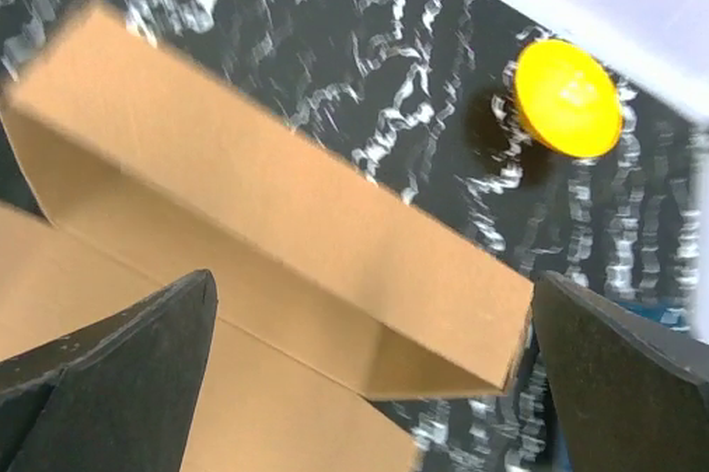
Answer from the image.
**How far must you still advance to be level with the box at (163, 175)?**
83 millimeters.

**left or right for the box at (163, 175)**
Left.

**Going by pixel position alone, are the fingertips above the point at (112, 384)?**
Yes.

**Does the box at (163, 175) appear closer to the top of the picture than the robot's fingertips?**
Yes.

